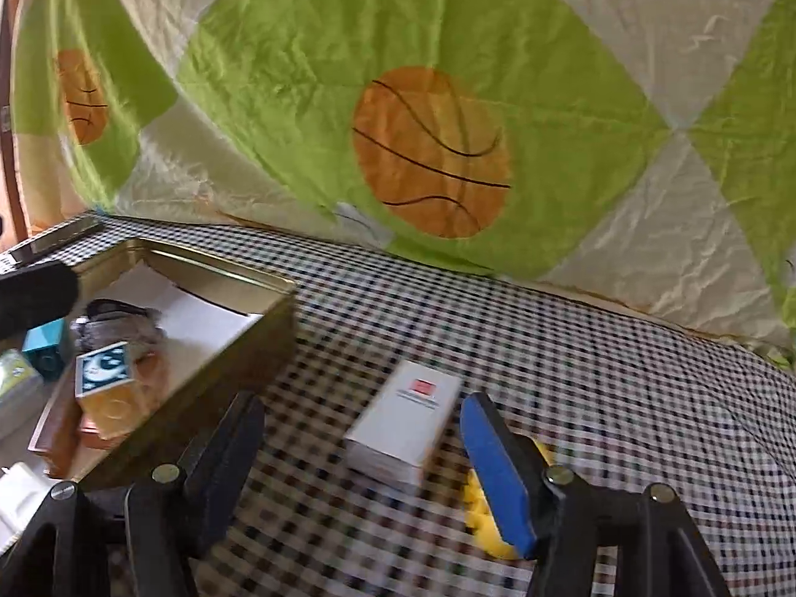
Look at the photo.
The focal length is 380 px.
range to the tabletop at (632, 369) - 26.8 cm
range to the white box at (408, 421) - 19.1 cm
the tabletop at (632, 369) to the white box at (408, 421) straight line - 23.0 cm
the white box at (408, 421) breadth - 4.2 cm
